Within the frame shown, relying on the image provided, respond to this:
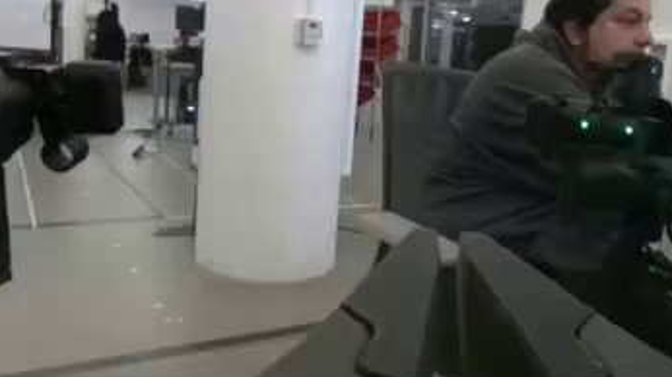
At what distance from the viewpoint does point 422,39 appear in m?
5.325

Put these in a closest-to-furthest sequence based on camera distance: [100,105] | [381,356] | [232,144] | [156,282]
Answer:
[381,356]
[100,105]
[232,144]
[156,282]

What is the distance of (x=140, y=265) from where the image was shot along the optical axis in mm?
2977

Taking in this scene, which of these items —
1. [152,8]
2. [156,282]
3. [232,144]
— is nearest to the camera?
[232,144]

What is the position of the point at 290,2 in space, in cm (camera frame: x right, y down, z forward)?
(-15.3, -64.3, 217.3)

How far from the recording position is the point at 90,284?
9.019 feet

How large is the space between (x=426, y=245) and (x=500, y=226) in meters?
0.929

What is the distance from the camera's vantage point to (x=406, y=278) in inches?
3.32

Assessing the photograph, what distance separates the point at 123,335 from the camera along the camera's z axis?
7.687 ft

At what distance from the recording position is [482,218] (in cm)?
101.3

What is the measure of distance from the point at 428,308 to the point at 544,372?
0.017 metres

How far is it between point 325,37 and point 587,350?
2252mm

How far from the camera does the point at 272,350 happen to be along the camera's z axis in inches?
90.19

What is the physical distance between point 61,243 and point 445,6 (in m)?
3.551

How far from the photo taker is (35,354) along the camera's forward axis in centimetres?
220.8

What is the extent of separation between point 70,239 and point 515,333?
3.435 m

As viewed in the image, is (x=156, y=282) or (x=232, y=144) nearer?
(x=232, y=144)

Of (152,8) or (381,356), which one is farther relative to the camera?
(152,8)

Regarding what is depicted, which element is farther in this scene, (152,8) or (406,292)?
(152,8)

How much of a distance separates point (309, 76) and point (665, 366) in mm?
2252

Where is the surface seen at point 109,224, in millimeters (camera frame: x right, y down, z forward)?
(-1186, 184, 3485)

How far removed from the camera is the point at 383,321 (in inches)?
2.85

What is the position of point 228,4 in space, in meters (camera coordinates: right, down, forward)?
(-0.376, -0.651, 2.242)
